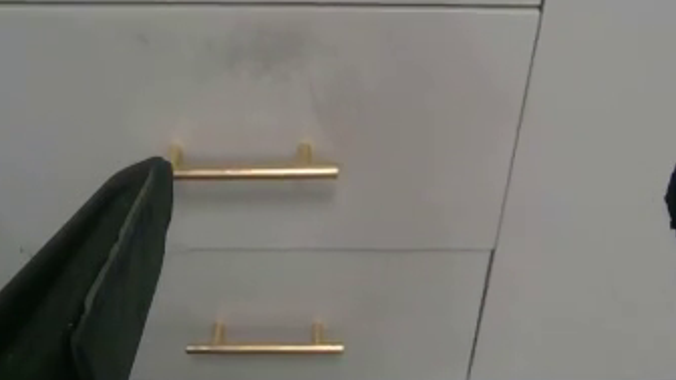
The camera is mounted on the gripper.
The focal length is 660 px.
> Depth reading at the spot at (59, 59)?
Looks like 44.0 centimetres.
> Depth reading at the spot at (516, 310)?
I'd estimate 62.7 centimetres.
> Am I right that the spot at (216, 3) is closer to the camera than the spot at (77, 125), or not? Reply YES or NO.
YES
> Say which is more distant from the camera: the spot at (7, 187) or the spot at (395, 320).
The spot at (395, 320) is the more distant one.
